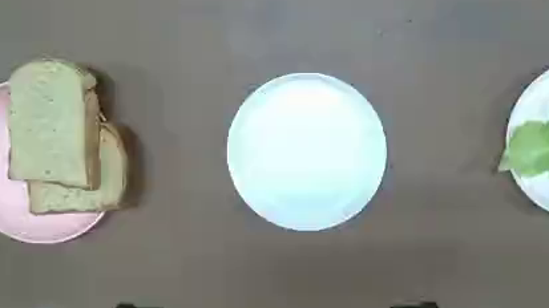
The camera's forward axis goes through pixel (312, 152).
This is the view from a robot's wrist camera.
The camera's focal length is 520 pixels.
Input: How many cm is the bread slice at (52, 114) from the camera along each axis? The axes are x right, y down, z forward; give signed x, y, z.
Output: [-29.2, -4.3, 57.5]
